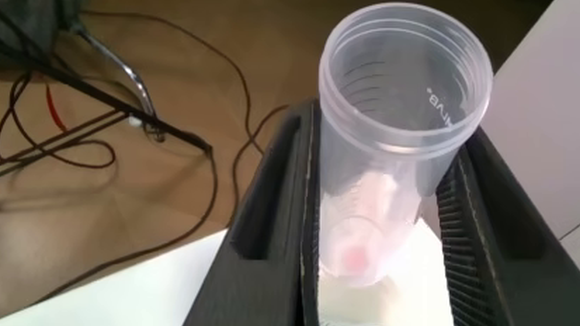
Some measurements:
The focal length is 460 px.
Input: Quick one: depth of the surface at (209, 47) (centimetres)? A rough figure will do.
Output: 165
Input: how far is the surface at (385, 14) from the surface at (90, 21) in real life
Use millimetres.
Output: 1706
